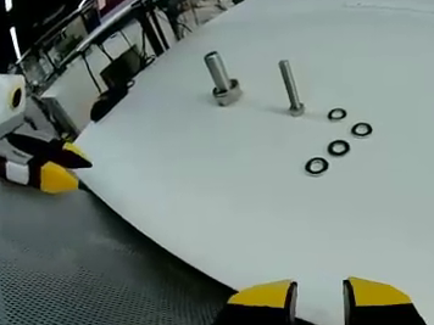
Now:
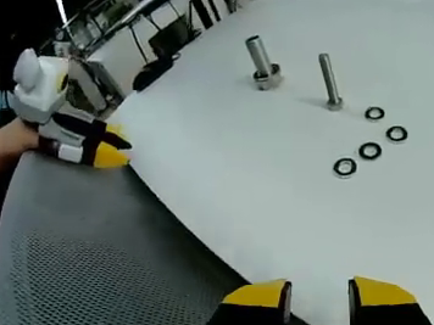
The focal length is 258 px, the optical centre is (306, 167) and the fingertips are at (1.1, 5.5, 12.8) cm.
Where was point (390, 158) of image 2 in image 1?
[359, 154]
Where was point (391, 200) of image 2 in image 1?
[367, 191]
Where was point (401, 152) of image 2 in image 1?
[369, 147]
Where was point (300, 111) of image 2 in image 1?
[263, 120]
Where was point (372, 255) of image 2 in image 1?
[353, 250]
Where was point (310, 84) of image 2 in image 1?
[269, 95]
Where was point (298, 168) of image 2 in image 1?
[268, 173]
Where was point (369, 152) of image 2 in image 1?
[337, 149]
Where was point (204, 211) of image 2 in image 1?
[175, 225]
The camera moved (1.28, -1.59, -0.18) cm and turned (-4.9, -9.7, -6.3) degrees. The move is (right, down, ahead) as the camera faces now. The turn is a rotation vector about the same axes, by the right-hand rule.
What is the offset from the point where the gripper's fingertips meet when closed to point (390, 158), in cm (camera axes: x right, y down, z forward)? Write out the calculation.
Match in image 1: (359, 154)
Lens distortion: too large to triangulate
Depth by eye: about 20.6 cm
Right of the camera: about 7.0 cm
Down from the camera: about -0.8 cm
Offset = (right, down, depth) - fingertips = (7.0, -0.8, 20.6) - (1.1, 5.5, 12.8) = (5.9, -6.3, 7.8) cm
Would closing now pinch that exact spot? no
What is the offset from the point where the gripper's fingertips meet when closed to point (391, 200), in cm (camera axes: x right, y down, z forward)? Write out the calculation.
Match in image 1: (367, 191)
Lens distortion: too large to triangulate
Depth by eye: about 18.4 cm
Right of the camera: about 6.4 cm
Down from the camera: about 2.4 cm
Offset = (right, down, depth) - fingertips = (6.4, 2.4, 18.4) - (1.1, 5.5, 12.8) = (5.3, -3.1, 5.6) cm
Would closing now pinch that exact spot? no
